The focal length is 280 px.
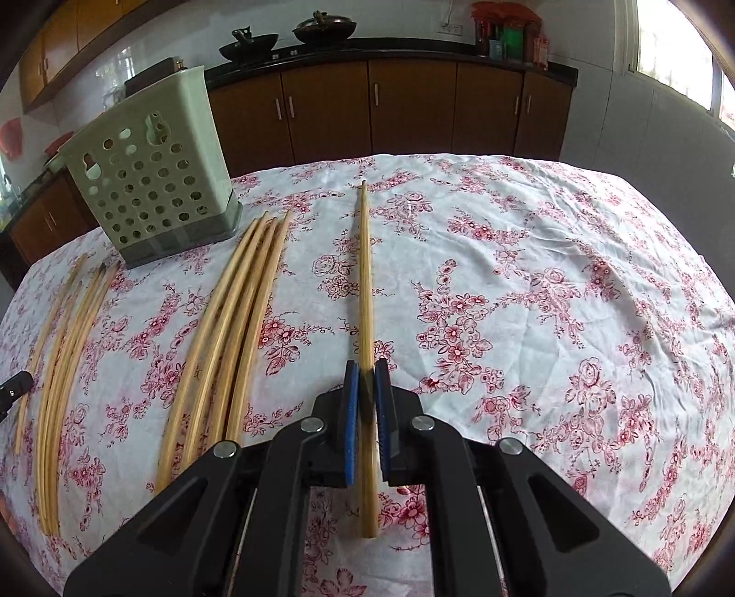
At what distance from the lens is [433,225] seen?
0.206 metres

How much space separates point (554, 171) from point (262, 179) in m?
0.368

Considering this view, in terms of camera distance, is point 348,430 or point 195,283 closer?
point 348,430

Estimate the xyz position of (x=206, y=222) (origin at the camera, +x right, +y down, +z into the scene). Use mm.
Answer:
(-127, -61, 195)

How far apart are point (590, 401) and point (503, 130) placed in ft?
4.985

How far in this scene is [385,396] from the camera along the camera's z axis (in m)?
0.094

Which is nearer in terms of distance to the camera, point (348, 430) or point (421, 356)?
point (348, 430)

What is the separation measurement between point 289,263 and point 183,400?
110 millimetres

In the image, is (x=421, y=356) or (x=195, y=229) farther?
(x=195, y=229)

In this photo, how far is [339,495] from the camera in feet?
0.306

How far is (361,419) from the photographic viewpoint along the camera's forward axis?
113mm

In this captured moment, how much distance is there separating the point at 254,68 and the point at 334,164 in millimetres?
1122

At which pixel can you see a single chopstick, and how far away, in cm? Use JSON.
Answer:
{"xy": [364, 275], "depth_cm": 16.7}

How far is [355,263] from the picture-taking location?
7.14 inches

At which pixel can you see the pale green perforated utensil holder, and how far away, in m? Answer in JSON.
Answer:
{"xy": [152, 179], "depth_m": 0.150}

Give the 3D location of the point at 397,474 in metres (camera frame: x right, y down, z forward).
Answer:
(0.008, 0.048, 0.066)

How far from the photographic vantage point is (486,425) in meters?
0.108

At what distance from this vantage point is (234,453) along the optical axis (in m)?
0.064

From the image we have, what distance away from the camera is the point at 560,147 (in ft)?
3.987
